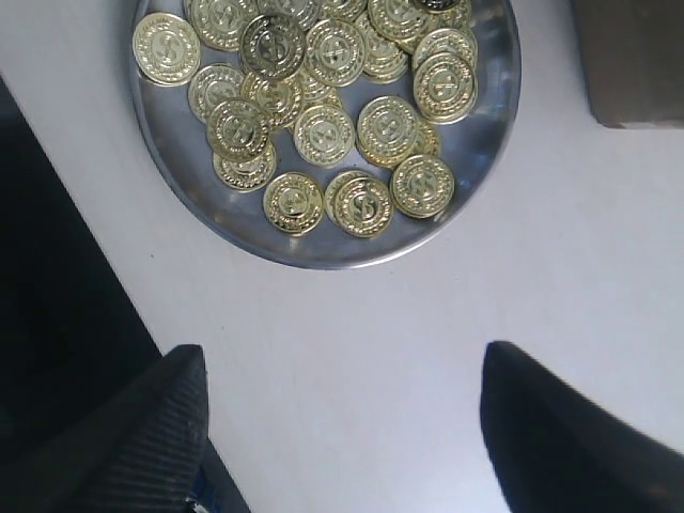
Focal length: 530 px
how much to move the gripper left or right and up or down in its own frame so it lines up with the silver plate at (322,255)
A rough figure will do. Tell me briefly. You'd move 0.01m to the left and 0.04m down.
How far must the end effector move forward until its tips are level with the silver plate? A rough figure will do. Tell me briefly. Roughly 0.17m.
